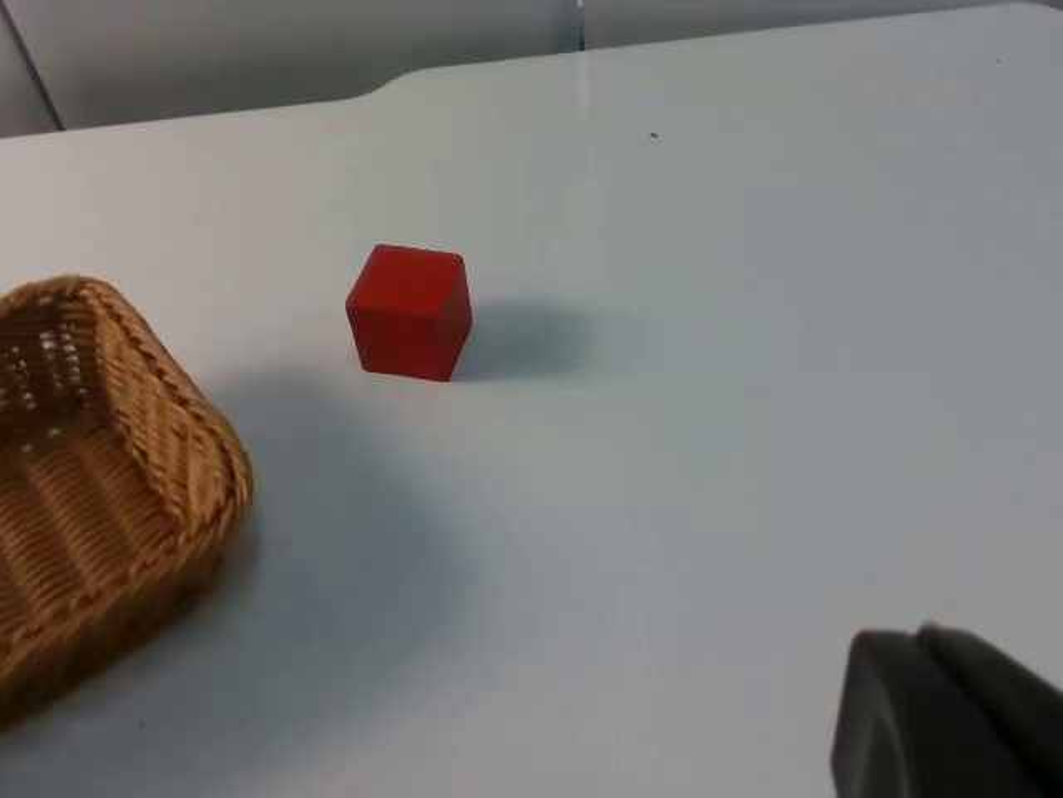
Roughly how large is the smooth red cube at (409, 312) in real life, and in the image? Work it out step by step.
Physical size ≈ 6.6 cm
Opposite edges: (400, 375), (418, 250)
Size in pixels = √((418 − 400)² + (375 − 250)²) = 126 px
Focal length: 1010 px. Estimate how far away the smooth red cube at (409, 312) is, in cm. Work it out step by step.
Distance = focal length × physical size / size in pixels = 1010 × 6.6 / 126 = 52.9 cm
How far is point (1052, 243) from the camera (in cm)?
57.7
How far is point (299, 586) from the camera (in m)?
0.459
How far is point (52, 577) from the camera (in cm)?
46.6
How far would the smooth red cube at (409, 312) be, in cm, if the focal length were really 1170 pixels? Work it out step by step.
Distance = focal length × physical size / size in pixels = 1170 × 6.6 / 126 = 61.3 cm
